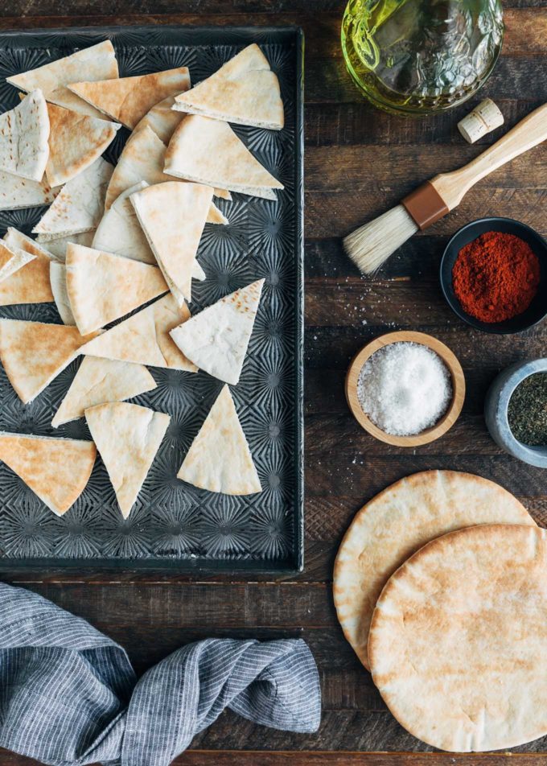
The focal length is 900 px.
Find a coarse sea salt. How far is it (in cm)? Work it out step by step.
Pixel: (405, 388)
Endpoints: (363, 411), (445, 364)
Span in pixels = sqrt((445 - 363)**2 + (411 - 364)**2) = 95 px
Real span ~ 7.3 cm
Depth = focal length * real span / span in pixels = 900 * 7.3 / 95 = 69.2 cm
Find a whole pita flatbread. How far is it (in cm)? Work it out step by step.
Pixel: (407, 535)
Endpoints: (335, 596), (479, 477)
Span in pixels = sqrt((479 - 335)**2 + (596 - 477)**2) = 187 px
Real span ~ 15.1 cm
Depth = focal length * real span / span in pixels = 900 * 15.1 / 187 = 72.7 cm
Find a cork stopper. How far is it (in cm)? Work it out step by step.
Pixel: (480, 121)
Endpoints: (462, 135), (497, 107)
Span in pixels = sqrt((497 - 462)**2 + (135 - 107)**2) = 45 px
Real span ~ 3.5 cm
Depth = focal length * real span / span in pixels = 900 * 3.5 / 45 = 70.0 cm
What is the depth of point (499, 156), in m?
0.708
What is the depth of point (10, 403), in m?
0.702
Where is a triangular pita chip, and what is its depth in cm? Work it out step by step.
Pixel: (174, 228)
Endpoints: (169, 181), (180, 305)
Span in pixels = sqrt((180 - 169)**2 + (305 - 181)**2) = 124 px
Real span ~ 9.3 cm
Depth = focal length * real span / span in pixels = 900 * 9.3 / 124 = 67.5 cm
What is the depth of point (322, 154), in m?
0.720
